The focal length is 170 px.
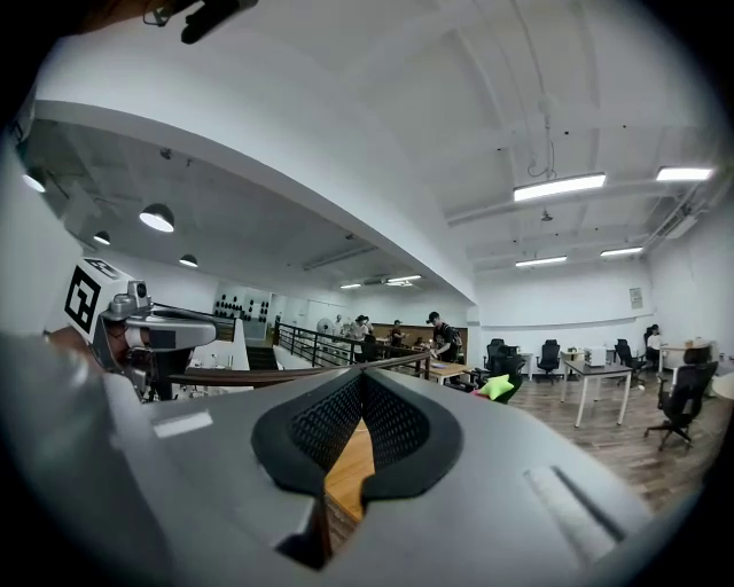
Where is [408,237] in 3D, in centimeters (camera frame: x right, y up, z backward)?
(52.4, 57.9, -197.8)

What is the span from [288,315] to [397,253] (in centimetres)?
597.6

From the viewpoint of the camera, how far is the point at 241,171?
88.1 centimetres

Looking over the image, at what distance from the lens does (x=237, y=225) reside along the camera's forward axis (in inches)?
163.46

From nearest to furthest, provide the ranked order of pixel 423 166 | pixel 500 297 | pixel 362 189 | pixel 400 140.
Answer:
1. pixel 362 189
2. pixel 400 140
3. pixel 423 166
4. pixel 500 297

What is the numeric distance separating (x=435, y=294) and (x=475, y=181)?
449.9 centimetres

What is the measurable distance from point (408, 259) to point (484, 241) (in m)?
3.197

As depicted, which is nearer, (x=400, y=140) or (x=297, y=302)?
(x=400, y=140)

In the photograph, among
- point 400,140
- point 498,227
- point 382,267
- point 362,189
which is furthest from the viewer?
point 382,267

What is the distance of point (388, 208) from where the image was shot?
1729 millimetres

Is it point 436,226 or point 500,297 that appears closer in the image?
point 436,226

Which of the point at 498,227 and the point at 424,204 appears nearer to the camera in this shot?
the point at 424,204

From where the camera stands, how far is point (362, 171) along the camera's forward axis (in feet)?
4.906

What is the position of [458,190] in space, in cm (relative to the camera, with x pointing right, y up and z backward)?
(165.7, 169.9, -261.8)

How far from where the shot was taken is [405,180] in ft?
6.976

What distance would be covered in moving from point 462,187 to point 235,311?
854.3 centimetres

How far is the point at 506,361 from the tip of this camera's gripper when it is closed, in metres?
2.279

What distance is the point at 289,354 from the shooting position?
503.7 centimetres

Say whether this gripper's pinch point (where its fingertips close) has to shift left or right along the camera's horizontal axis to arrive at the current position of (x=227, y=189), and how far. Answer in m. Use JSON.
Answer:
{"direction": "left", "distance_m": 2.848}

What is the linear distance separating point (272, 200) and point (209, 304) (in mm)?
4437

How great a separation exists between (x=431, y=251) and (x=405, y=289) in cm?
476.3

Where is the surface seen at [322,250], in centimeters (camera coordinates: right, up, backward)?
(-140.0, 120.2, -559.7)

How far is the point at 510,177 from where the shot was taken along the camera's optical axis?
2017 mm

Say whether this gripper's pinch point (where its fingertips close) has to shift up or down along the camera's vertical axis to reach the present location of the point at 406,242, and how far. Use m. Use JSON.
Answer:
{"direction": "up", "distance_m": 0.558}

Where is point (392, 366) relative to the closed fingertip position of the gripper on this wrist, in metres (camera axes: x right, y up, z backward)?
(0.284, -0.739, -1.500)

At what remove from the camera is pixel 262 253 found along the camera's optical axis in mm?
5938

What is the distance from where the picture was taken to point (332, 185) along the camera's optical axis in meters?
1.199
